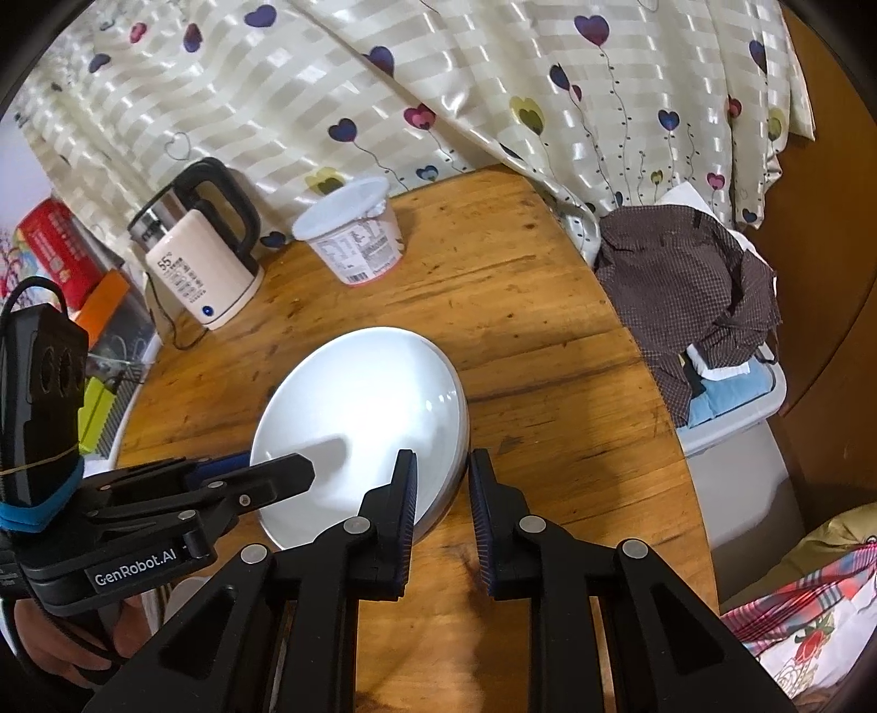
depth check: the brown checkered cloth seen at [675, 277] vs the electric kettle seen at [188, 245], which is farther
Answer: The brown checkered cloth, I'd say.
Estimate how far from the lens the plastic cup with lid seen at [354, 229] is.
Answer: Approximately 30.4 centimeters.
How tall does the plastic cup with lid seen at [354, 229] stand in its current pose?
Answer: It stands 9.0 centimeters high.
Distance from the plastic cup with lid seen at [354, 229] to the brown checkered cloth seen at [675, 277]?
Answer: I get 47.7 centimeters.
